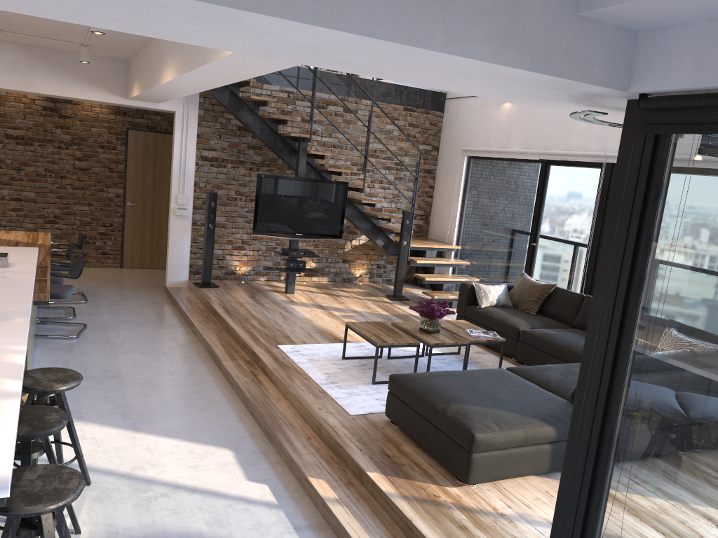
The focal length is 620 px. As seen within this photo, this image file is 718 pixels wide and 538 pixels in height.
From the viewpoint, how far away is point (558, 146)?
24.0 ft

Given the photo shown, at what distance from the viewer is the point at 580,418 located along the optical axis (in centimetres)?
228

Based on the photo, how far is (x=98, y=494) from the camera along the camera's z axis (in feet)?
11.3

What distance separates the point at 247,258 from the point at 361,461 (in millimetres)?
5285

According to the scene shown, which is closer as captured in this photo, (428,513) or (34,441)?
(34,441)

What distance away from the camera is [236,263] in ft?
28.0

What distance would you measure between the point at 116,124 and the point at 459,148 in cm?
504

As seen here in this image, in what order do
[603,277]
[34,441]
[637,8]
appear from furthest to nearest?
[34,441] → [603,277] → [637,8]

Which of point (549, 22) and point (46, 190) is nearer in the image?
point (549, 22)

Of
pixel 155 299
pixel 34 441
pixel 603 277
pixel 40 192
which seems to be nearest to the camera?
pixel 603 277

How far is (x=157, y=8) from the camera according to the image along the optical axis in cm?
149

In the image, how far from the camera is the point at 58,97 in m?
7.45

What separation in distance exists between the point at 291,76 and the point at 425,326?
12.0 feet

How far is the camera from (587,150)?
6.90 meters

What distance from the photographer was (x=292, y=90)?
24.3 feet

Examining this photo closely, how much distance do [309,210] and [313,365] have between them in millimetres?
2943

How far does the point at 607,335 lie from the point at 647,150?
641mm

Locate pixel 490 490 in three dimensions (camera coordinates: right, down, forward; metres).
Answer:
(0.75, 1.21, 3.55)

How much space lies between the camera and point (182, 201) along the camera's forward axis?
802 cm

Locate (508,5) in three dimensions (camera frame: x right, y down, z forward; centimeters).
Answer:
(41, -75, 171)

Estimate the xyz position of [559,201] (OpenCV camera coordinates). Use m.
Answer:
(2.38, -0.92, 7.40)

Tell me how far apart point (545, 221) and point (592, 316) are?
5.61 metres
